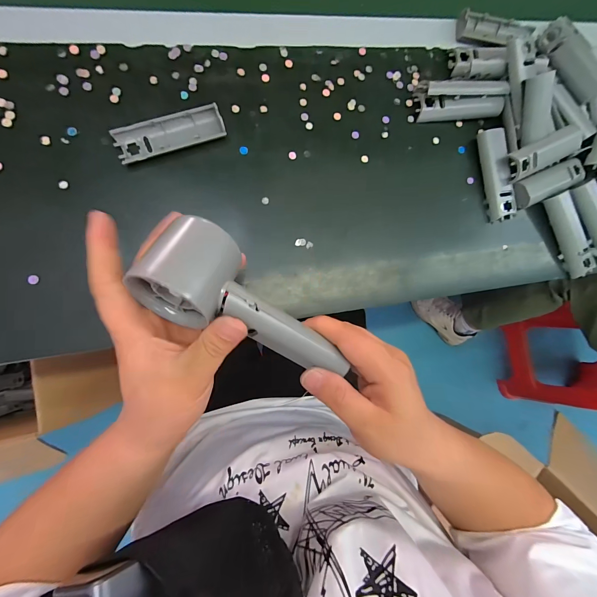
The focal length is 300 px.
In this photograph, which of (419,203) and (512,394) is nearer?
(419,203)

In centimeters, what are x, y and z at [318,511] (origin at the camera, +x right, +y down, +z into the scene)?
(1.7, 18.6, 26.0)

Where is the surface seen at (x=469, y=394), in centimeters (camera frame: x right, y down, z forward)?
(74.3, 41.6, 129.9)

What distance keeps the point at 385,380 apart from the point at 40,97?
406mm

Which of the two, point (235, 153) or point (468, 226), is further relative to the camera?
point (468, 226)

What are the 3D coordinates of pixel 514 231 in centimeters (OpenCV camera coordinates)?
(26.4, -8.2, 36.4)

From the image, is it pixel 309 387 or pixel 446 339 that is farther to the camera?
pixel 446 339

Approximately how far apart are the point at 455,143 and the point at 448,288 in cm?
18.0

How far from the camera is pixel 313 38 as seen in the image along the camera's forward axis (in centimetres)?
33.8

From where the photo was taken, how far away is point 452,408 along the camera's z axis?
134.6 centimetres

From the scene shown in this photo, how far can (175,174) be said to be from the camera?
30.2cm

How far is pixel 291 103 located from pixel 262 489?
40.7 centimetres

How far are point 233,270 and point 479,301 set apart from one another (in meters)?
0.945

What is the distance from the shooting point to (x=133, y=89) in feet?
0.998

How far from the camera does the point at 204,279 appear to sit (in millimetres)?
185

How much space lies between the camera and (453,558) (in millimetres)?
253

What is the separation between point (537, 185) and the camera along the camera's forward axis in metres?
0.357

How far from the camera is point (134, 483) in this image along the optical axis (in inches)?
8.68

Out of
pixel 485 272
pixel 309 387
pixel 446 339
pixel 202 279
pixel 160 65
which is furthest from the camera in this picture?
pixel 446 339

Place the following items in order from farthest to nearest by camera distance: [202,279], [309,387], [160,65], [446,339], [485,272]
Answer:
[446,339]
[485,272]
[160,65]
[309,387]
[202,279]

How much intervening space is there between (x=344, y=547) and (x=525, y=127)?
0.465 m

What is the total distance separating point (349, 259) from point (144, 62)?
29.3 centimetres

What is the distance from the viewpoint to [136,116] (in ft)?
0.988
